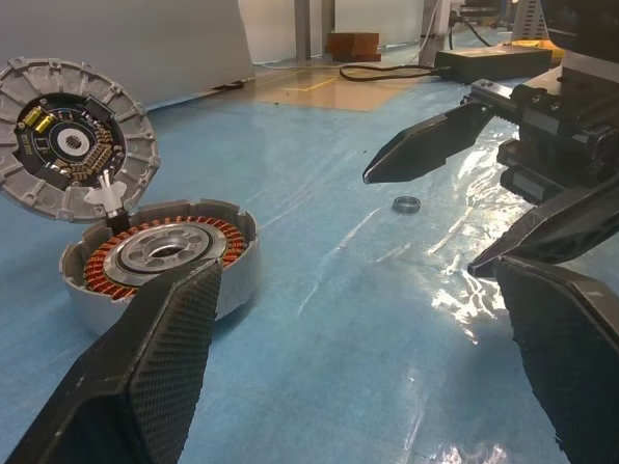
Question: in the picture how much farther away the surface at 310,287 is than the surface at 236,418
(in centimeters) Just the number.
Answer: 6.9

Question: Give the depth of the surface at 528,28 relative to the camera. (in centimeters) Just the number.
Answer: 89.5

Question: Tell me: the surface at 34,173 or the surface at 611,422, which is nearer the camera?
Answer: surface at 611,422

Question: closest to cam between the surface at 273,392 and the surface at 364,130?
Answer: surface at 273,392

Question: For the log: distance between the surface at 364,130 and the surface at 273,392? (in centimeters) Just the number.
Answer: 38.1

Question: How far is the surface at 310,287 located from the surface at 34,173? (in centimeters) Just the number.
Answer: 15.4

